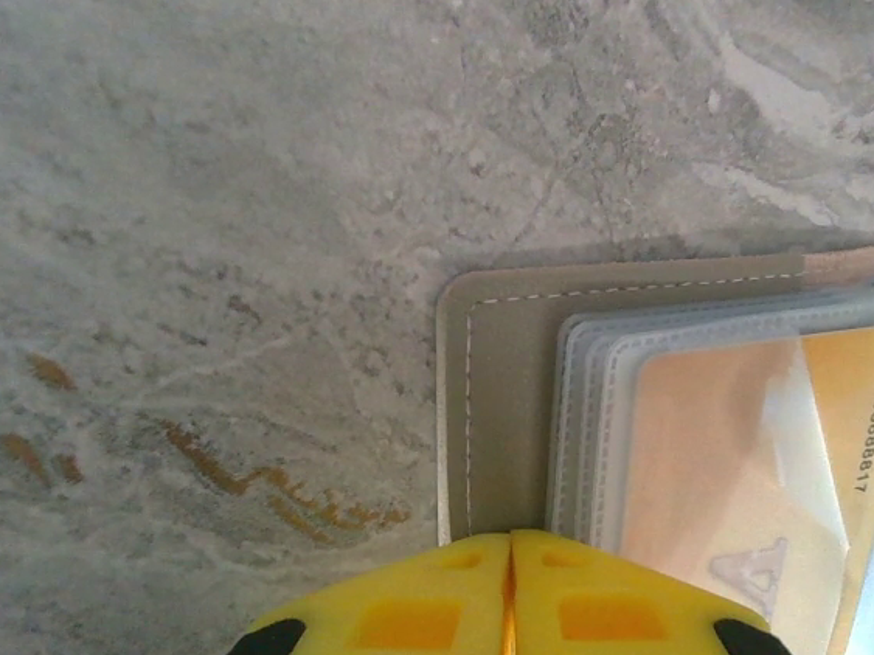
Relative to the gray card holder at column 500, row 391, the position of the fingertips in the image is lower.
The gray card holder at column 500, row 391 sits 0.028 metres from the gripper's fingertips.
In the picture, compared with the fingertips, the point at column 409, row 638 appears lower.
